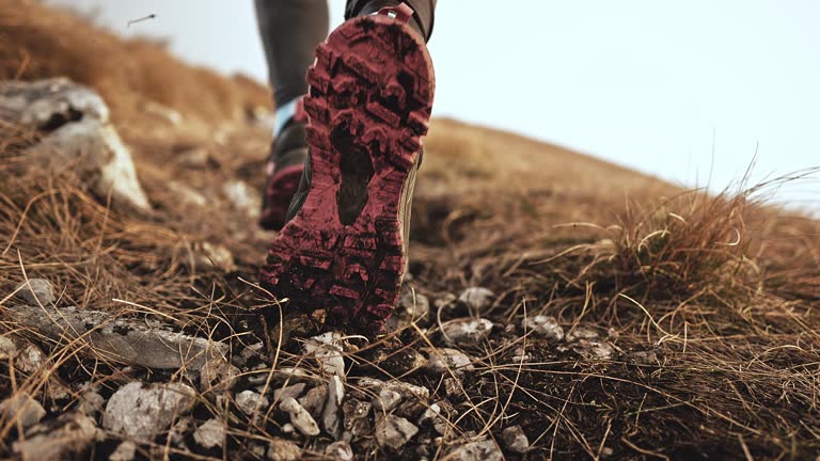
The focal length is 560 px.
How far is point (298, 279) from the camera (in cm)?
47.3
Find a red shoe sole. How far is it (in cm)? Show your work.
Position in the image: (390, 133)
Edge pixels: (332, 319), (383, 18)
Span in the image = √((383 − 332)² + (319 − 18)²) = 305 px
Real span ≈ 24.7 cm
Depth = focal length × real span ÷ span in the image = 560 × 24.7 ÷ 305 = 45.4 cm
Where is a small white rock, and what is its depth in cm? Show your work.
Position in the image: (333, 407)
Edge pixels: (331, 434), (336, 376)
Span in the image = √((336 − 331)² + (434 − 376)²) = 58 px
Real span ≈ 4.3 cm
Depth = focal length × real span ÷ span in the image = 560 × 4.3 ÷ 58 = 41.5 cm
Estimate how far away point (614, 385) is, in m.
0.453
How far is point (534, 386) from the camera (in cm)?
46.2
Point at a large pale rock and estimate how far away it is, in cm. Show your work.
Position in the image: (120, 336)
Edge pixels: (6, 311), (222, 360)
Span in the image = √((222 − 6)² + (360 − 311)²) = 221 px
Real span ≈ 17.5 cm
Depth = focal length × real span ÷ span in the image = 560 × 17.5 ÷ 221 = 44.3 cm
